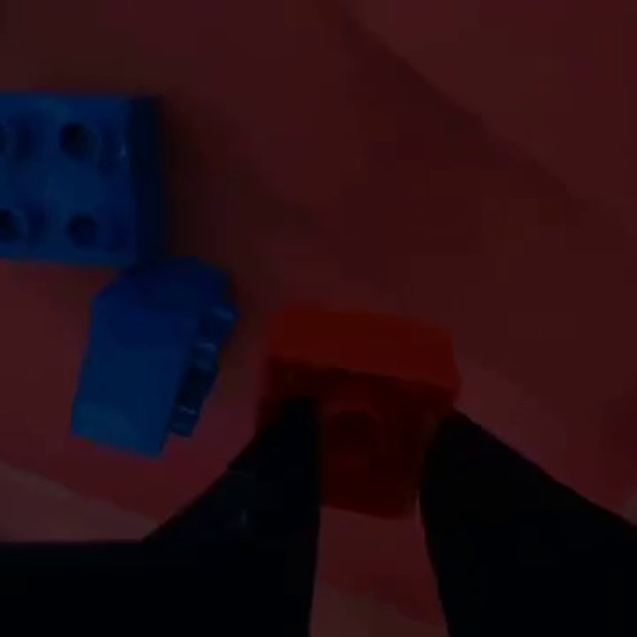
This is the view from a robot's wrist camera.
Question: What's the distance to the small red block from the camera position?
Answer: about 9.6 cm

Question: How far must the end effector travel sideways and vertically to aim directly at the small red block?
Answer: left 0.4 cm, then up 1.2 cm

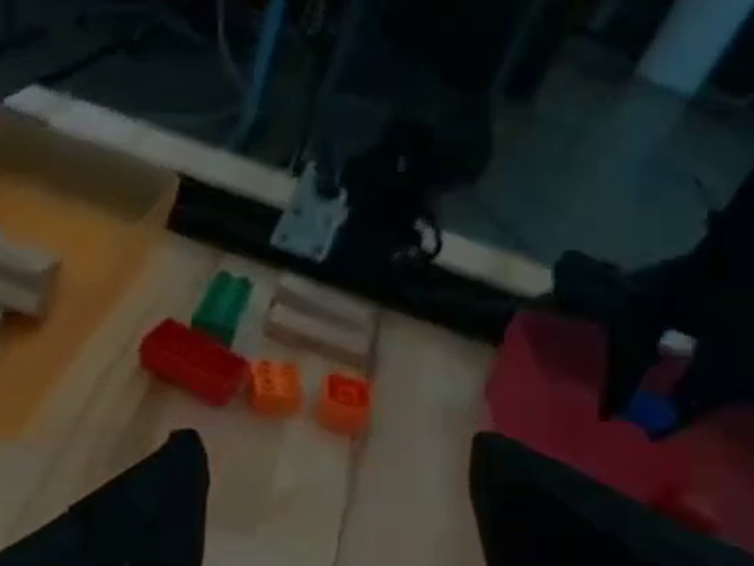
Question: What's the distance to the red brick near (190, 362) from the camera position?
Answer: about 40.4 cm

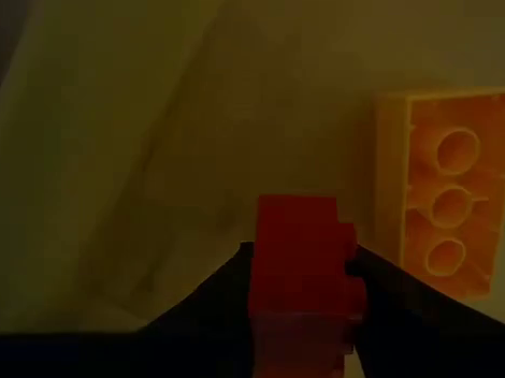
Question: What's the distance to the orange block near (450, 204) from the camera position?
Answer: about 9.7 cm

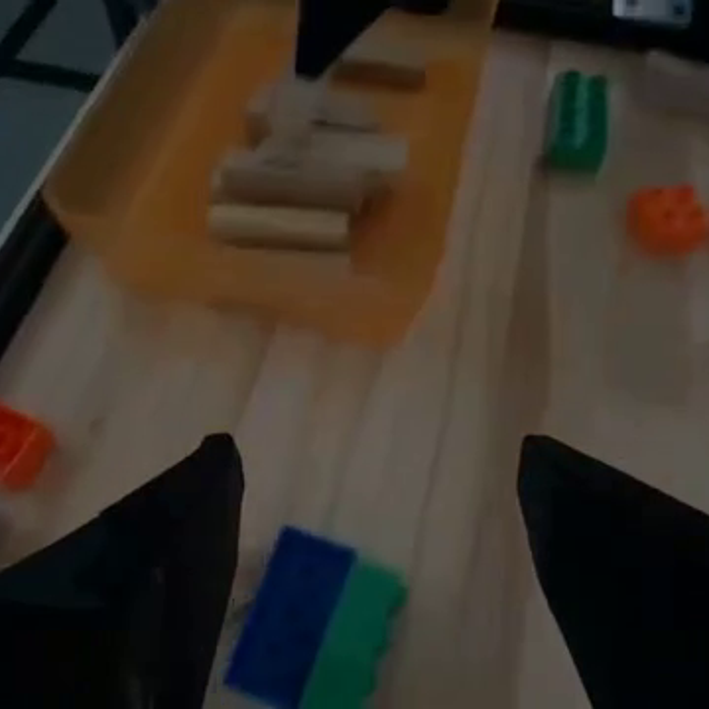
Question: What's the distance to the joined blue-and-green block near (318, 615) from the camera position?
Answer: about 24.3 cm

